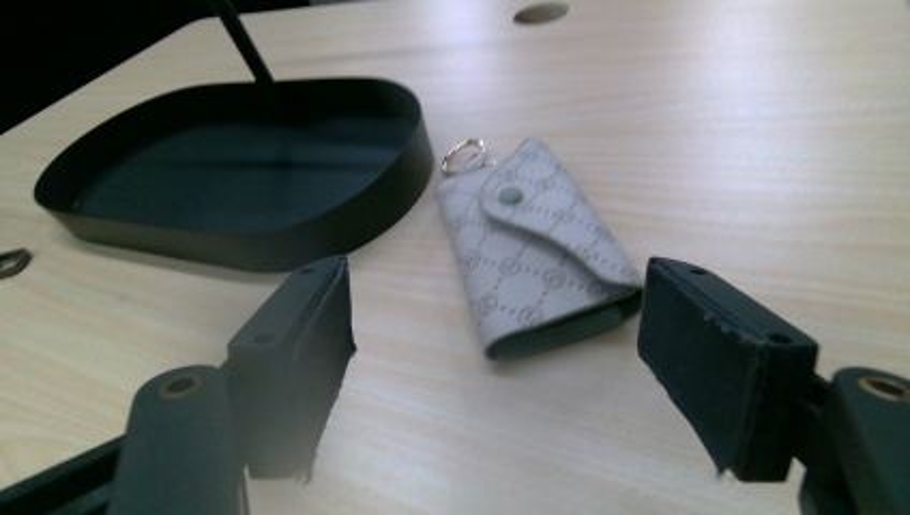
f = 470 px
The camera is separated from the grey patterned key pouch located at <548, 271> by 18.0cm.
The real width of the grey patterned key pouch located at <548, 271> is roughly 6.0cm.
